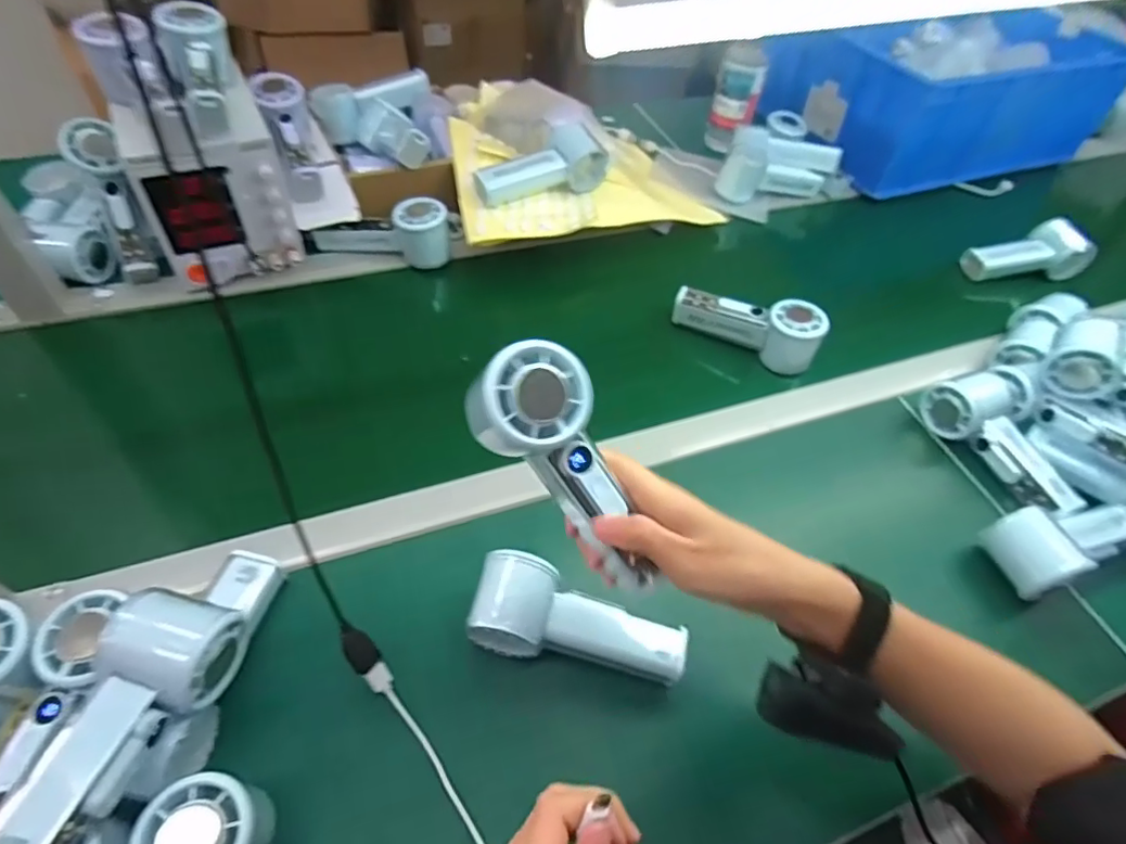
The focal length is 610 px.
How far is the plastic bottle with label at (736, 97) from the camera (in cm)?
90.2
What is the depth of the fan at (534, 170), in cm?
70.3
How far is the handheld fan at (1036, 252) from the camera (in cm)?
78.3
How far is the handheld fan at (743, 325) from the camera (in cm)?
65.1
